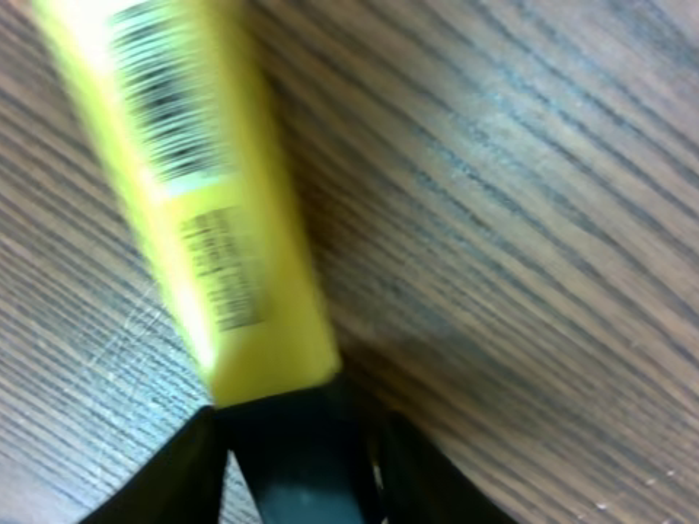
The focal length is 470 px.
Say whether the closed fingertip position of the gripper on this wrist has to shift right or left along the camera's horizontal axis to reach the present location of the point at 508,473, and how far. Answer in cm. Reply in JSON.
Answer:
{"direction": "right", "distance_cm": 4.2}

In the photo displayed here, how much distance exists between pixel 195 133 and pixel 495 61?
0.051 metres

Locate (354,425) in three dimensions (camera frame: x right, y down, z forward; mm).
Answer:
(1, 29, 84)

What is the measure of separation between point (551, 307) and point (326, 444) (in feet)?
0.161

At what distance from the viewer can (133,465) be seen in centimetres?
10.5

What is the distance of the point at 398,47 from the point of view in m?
0.081

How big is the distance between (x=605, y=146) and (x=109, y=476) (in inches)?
4.89

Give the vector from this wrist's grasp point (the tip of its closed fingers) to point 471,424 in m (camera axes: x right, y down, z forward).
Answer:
(0.034, -0.001, 0.006)

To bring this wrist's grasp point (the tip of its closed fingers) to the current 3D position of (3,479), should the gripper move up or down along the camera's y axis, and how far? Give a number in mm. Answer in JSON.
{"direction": "down", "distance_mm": 19}

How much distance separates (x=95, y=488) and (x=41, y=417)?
2.2cm

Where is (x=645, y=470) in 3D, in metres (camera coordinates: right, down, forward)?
(0.061, 0.043, 0.102)

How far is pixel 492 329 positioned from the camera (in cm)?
9.5

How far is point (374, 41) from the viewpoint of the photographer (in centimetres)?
8.1

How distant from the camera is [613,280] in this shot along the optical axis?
92 millimetres

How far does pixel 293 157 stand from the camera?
8.6cm

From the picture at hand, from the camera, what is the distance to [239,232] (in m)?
0.072

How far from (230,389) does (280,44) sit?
0.196ft

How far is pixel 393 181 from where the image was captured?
87mm

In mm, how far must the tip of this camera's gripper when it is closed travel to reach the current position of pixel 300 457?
12

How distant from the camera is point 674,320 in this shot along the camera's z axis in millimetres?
94

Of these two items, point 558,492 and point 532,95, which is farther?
point 558,492

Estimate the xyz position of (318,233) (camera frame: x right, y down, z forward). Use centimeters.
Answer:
(-0.6, -0.5, 9.0)
